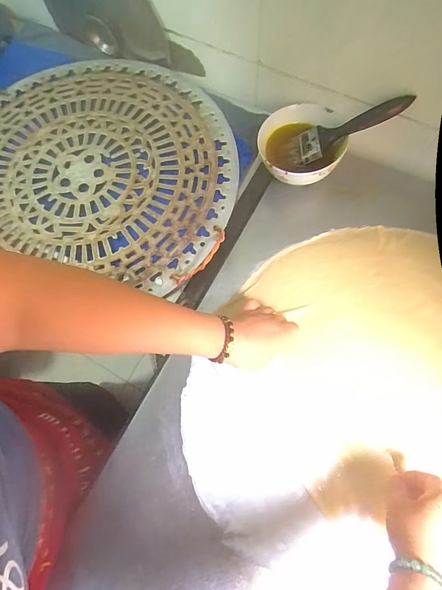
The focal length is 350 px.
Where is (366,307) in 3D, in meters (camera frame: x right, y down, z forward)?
(0.211, 0.017, 0.508)

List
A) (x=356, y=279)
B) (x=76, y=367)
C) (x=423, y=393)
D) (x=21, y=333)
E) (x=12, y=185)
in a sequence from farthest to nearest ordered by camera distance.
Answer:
(x=76, y=367), (x=12, y=185), (x=356, y=279), (x=423, y=393), (x=21, y=333)

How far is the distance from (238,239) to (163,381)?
0.255 meters

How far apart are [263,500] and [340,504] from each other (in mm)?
95

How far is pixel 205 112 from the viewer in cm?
61.9

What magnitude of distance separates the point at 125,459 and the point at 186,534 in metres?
0.123

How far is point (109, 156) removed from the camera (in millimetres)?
601

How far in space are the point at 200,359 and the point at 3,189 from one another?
0.437 metres

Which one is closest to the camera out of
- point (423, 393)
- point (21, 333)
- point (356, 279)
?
point (21, 333)

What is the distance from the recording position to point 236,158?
0.589 m

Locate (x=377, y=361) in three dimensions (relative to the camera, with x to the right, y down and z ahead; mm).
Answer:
(219, 93, 490)

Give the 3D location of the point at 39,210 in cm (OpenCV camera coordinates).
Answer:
(-29.7, -13.8, 57.1)

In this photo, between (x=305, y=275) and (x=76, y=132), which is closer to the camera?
(x=305, y=275)

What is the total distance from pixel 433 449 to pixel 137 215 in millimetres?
531

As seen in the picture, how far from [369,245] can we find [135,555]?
537mm

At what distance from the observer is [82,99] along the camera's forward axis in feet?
2.080

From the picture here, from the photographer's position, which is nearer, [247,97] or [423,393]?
[423,393]

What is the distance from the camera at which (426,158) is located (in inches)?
22.32

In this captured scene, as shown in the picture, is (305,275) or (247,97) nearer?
(305,275)

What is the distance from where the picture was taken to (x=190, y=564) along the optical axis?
0.435m

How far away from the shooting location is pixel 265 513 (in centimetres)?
44.4

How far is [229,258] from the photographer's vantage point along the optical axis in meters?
0.566

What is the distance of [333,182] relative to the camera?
583 millimetres
